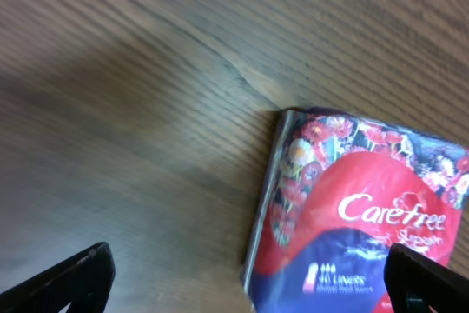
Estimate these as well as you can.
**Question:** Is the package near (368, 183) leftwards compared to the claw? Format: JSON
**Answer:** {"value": false}

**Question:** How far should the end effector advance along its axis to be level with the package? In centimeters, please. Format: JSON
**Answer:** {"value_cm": 5.8}

